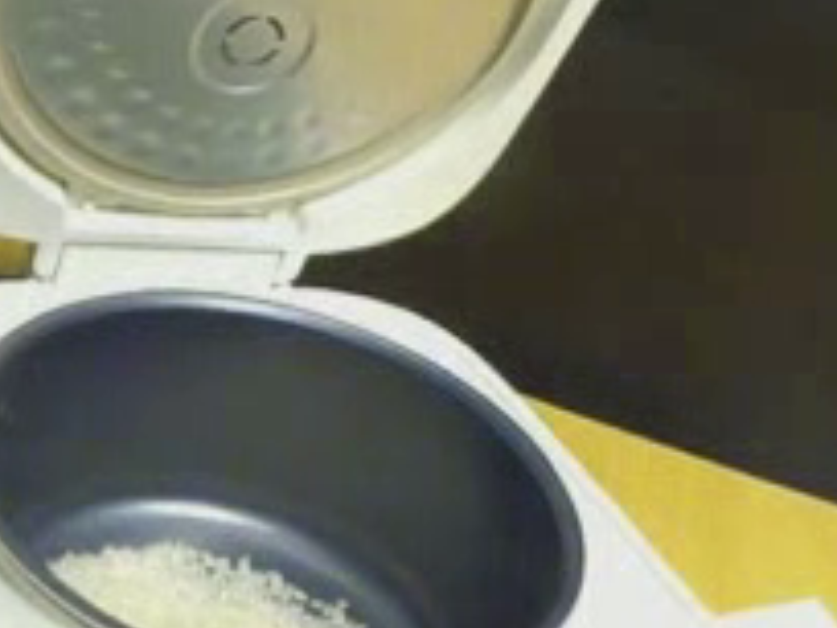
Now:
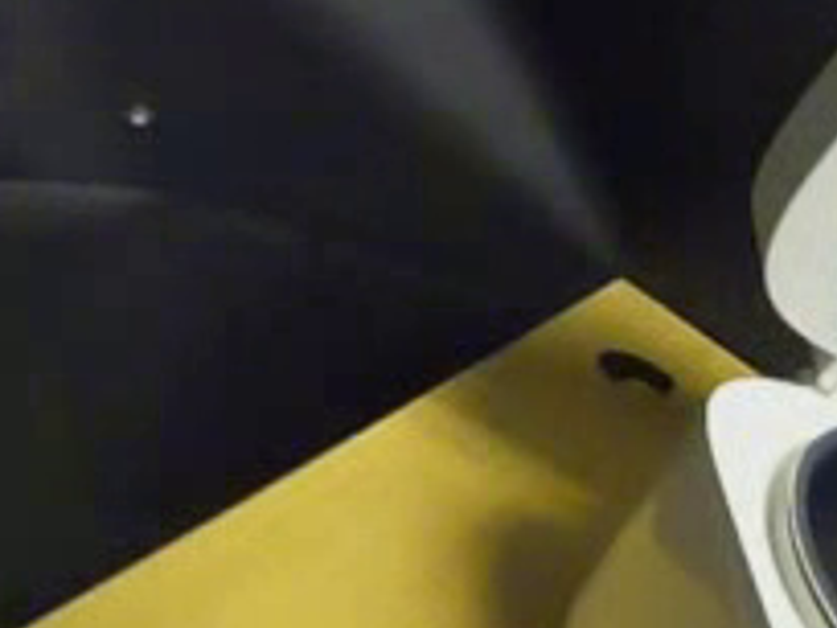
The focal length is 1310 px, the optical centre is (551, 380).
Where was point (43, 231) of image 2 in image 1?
out of view
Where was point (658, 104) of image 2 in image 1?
out of view
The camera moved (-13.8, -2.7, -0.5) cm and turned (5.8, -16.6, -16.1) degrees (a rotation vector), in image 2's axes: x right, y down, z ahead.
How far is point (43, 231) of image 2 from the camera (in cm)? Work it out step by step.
In image 1: out of view, so can't triangulate
Depth ~ 71.6 cm
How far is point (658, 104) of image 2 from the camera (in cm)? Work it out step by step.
In image 1: out of view, so can't triangulate
Depth ~ 69.7 cm
